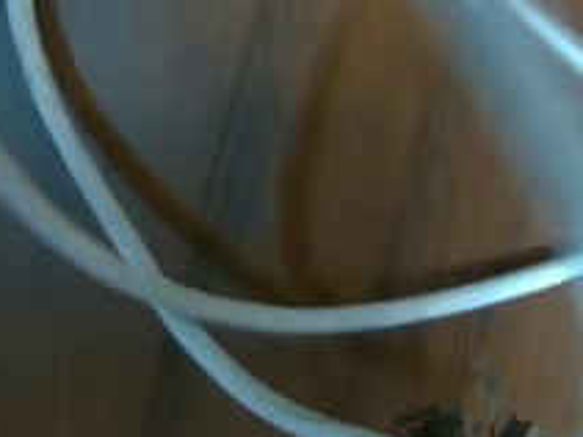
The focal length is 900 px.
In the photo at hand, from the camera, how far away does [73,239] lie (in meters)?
0.123

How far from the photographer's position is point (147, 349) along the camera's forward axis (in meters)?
0.123

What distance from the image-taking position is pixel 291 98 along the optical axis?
0.113 m

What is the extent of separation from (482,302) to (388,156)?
0.022m

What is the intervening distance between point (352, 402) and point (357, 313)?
12mm

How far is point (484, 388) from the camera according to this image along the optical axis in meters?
0.112

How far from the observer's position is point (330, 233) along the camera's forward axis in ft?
0.375

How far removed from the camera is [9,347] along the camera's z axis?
0.419 ft

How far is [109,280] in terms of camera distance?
0.123 meters

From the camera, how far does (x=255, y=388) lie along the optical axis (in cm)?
12.0

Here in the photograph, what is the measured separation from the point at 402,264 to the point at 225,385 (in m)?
0.028

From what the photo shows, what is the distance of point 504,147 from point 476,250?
13 mm

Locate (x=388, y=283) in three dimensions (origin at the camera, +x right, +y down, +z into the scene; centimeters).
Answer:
(1.3, 0.8, 11.4)

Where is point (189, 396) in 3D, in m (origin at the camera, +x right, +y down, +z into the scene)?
(-0.013, 0.023, 0.122)

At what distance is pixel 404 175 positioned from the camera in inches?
4.37

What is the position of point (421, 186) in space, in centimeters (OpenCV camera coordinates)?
(1.6, -0.4, 11.1)

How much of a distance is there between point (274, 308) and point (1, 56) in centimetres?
4.7
